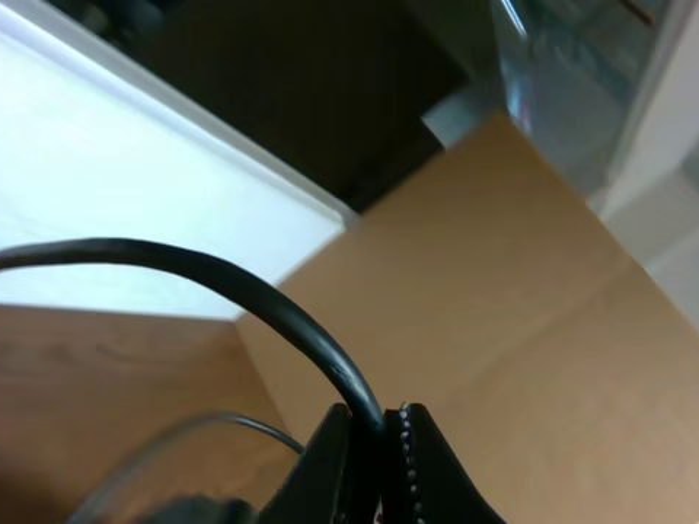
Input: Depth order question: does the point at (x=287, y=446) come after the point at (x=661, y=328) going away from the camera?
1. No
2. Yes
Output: 2. Yes
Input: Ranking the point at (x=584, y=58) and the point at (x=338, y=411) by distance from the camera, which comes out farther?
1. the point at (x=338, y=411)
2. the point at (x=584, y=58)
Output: 2. the point at (x=584, y=58)
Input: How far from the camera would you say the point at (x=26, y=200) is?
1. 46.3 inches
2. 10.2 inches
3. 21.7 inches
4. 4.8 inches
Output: 3. 21.7 inches
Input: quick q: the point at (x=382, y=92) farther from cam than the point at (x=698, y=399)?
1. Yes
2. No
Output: 1. Yes
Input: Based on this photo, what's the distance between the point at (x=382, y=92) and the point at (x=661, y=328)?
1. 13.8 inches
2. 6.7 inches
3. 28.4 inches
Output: 3. 28.4 inches
